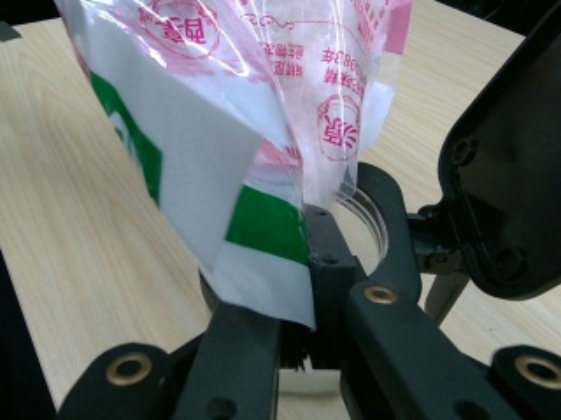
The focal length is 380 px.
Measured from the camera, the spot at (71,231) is 22.7 cm away.
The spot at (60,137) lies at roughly 28.5 cm from the camera.
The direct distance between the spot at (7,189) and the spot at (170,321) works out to 15.3 cm.
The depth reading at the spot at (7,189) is 24.4 cm.
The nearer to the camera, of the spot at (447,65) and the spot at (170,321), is the spot at (170,321).
